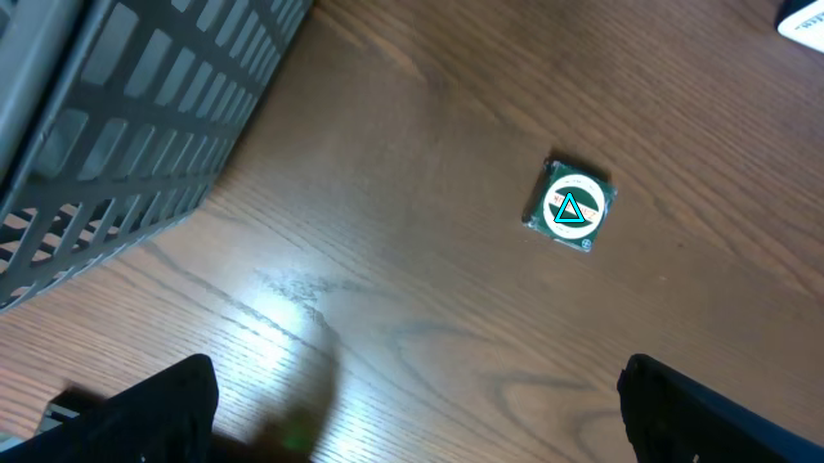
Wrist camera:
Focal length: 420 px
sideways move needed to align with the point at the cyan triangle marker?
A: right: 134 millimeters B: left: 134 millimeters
A: right: 134 millimeters
